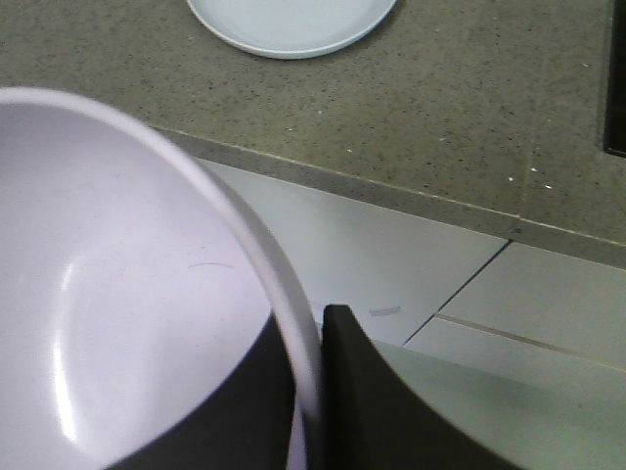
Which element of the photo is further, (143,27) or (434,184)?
(143,27)

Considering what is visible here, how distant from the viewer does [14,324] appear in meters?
0.15

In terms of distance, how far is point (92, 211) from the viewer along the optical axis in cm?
14.7

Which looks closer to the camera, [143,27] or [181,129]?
[181,129]

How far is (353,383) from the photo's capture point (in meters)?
0.08

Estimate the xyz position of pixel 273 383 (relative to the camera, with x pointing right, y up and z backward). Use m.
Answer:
(-0.007, -0.027, -0.081)

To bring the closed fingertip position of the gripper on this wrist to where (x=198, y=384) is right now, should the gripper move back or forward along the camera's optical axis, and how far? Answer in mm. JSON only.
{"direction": "forward", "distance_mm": 24}

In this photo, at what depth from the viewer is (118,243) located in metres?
0.15

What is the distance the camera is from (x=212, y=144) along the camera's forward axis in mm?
449

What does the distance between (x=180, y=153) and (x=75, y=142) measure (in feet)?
0.16

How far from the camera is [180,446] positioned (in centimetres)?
6.2

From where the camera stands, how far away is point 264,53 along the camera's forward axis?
1.522 ft

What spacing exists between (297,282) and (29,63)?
0.52 m

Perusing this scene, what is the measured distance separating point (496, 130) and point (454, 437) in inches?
16.17

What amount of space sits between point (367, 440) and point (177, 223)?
0.310 feet

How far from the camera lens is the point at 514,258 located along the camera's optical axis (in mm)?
423

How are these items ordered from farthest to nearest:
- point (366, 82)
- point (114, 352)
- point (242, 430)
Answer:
point (366, 82) > point (114, 352) > point (242, 430)

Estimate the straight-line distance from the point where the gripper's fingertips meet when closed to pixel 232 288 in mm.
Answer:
32

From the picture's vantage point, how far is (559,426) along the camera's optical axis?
105.8 cm

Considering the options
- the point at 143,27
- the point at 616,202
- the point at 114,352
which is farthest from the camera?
the point at 143,27

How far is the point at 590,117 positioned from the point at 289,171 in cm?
27.7

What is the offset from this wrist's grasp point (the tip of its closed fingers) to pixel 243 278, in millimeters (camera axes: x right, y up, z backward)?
(-20, 13, -17)

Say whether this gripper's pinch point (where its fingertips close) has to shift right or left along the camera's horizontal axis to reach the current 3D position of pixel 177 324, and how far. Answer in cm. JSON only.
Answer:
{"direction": "left", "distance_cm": 4.1}

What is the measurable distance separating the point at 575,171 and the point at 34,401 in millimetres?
422

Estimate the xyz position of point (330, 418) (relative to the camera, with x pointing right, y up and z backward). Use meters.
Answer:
(0.003, -0.037, -0.091)

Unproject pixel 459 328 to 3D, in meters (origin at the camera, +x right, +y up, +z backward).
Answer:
(0.230, -0.172, -0.760)

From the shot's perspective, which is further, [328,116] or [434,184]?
[328,116]
